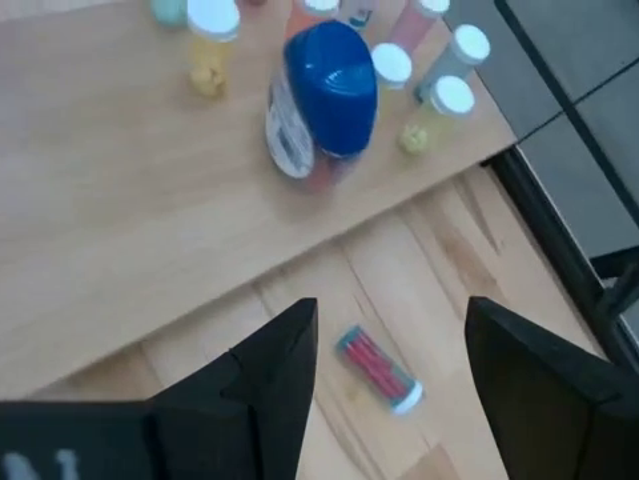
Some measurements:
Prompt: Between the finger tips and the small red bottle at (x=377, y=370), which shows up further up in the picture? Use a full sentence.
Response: In the picture, the finger tips appear further up.

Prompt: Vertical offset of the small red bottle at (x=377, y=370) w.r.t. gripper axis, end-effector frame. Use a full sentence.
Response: In the gripper's frame, the small red bottle at (x=377, y=370) sits relative to its pointing line, up or down, at 130 millimeters down.

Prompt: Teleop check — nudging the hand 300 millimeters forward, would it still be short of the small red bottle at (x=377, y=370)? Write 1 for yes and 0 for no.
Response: 0

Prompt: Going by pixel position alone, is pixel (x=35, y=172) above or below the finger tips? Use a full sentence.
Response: Pixel (x=35, y=172) appears above the finger tips in the image.

